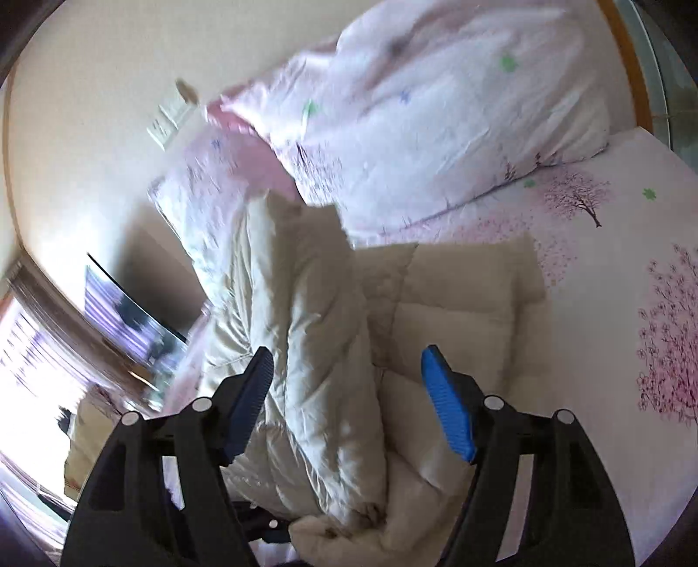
what is distance of the point at (251, 155) to the camera
[mm] No need to be exact. Tell me briefly. About 437 mm from the camera.
between the point at (281, 178) and the point at (418, 135) which is further from camera
Tell me briefly. My answer is the point at (281, 178).
Which is the closer of the two, the point at (541, 118) or the point at (311, 195)? Tell me briefly. I'd say the point at (541, 118).
In three-dimensional space, how far apart are the point at (251, 155) and the point at (541, 118)? [mm] No need to be exact. Tell me briefly. My estimate is 476 mm.
What is the depth value of the point at (344, 59)? [mm] No need to be exact. Tell me briefly. The point at (344, 59) sits about 229 mm away.
Let me know the depth of the point at (381, 114). [mm] No need to be exact. Tell me briefly. Somewhere near 288 mm.
What is the direct line distance between the point at (344, 59) and the point at (418, 135)? [mm] No need to be exact. Tell me briefly. Best guess: 134 mm.
